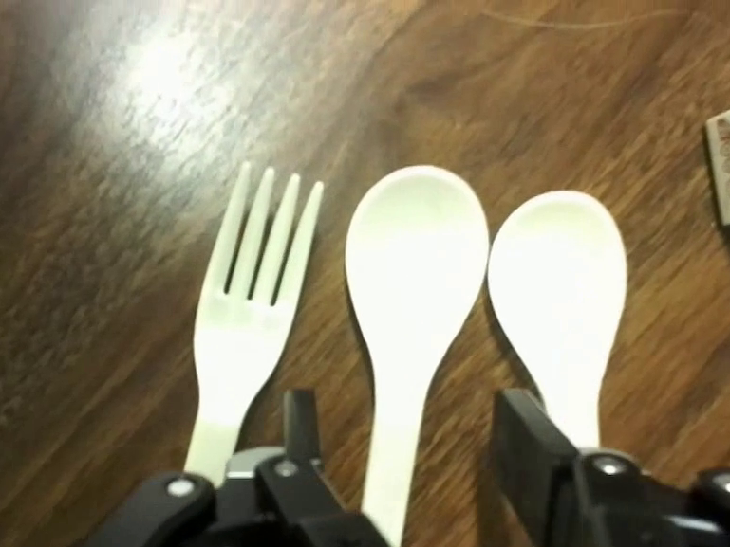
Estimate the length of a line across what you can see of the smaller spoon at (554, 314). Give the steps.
Actual size ≈ 3.5 cm
Edge pixels: (491, 303), (618, 326)
Size in the image = √((618 - 491)² + (326 - 303)²) = 129 px
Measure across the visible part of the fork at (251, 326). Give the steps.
Actual size ≈ 2.5 cm
Edge pixels: (197, 312), (289, 336)
Size in the image = √((289 - 197)² + (336 - 312)²) = 95 px
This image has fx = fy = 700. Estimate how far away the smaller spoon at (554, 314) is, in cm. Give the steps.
Depth = focal length · actual size / size in the image = 700 · 3.5 / 129 = 19.0 cm
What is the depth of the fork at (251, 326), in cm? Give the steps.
Depth = focal length · actual size / size in the image = 700 · 2.5 / 95 = 18.4 cm
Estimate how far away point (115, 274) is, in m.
0.181
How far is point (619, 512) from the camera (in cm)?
10.5
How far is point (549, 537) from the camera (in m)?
0.140
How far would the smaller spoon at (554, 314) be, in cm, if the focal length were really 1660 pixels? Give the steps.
Depth = focal length · actual size / size in the image = 1660 · 3.5 / 129 = 45.0 cm
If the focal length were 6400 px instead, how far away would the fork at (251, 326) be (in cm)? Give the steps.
Depth = focal length · actual size / size in the image = 6400 · 2.5 / 95 = 168.4 cm
